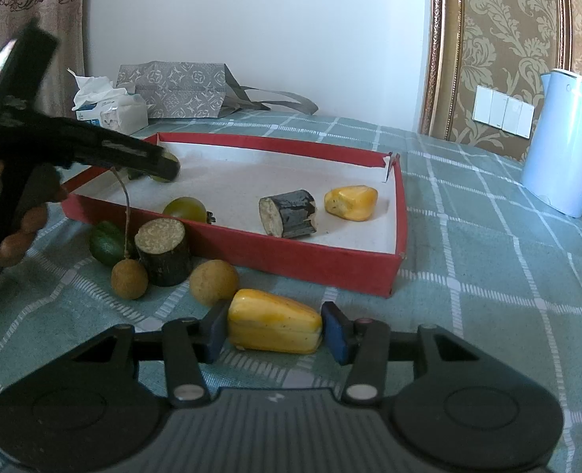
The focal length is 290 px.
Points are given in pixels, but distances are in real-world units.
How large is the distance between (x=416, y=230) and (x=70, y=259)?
30.3 cm

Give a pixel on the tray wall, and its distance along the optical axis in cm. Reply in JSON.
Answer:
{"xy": [303, 262], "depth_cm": 18.4}

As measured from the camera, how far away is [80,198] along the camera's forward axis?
213mm

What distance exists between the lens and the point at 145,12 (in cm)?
71.1

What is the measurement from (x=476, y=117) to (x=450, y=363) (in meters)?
0.728

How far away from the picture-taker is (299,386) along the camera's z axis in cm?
13.0

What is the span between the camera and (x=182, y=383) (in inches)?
2.32

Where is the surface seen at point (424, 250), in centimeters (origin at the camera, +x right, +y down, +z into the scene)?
(11.2, 1.2, 23.0)

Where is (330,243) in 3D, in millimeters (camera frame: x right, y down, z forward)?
(31, 6, 230)

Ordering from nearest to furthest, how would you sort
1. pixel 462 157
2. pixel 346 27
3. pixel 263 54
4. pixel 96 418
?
pixel 96 418, pixel 462 157, pixel 346 27, pixel 263 54

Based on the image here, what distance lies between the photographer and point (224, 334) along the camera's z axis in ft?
0.380

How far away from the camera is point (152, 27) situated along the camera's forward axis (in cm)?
74.1

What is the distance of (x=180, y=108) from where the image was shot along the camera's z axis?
54.3 centimetres

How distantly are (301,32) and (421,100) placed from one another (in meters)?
0.370

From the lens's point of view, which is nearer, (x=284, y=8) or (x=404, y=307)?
(x=404, y=307)

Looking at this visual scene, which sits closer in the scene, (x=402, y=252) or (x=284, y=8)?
(x=402, y=252)

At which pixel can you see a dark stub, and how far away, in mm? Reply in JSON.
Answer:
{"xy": [163, 251], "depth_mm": 165}

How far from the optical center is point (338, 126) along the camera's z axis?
21.60 inches

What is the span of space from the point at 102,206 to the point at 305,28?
0.729 meters
